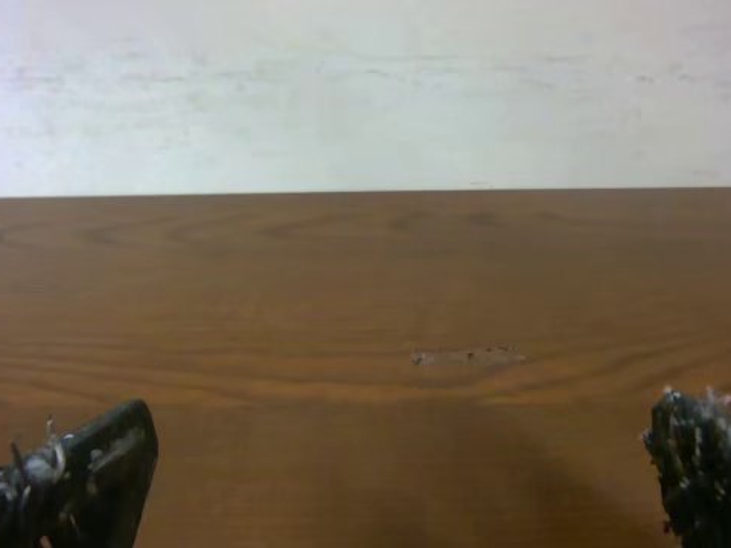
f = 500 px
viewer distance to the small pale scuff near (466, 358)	14 inches
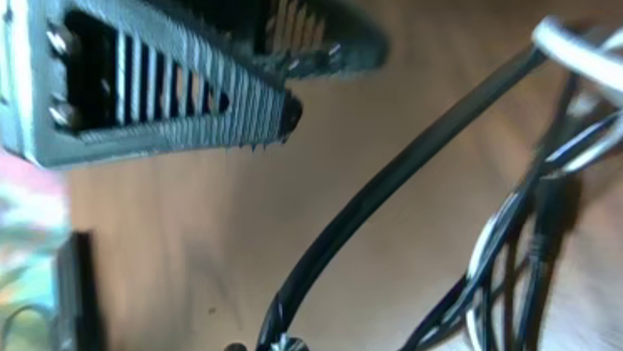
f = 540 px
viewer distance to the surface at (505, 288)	9 inches
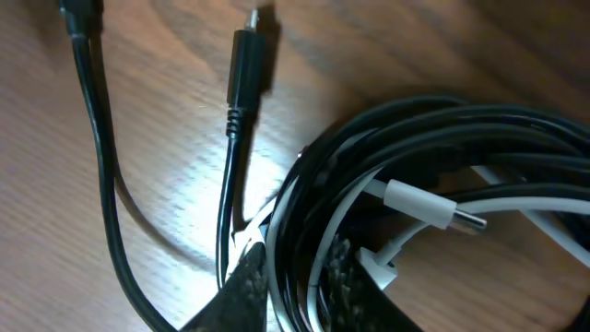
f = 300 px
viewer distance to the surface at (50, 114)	4 inches
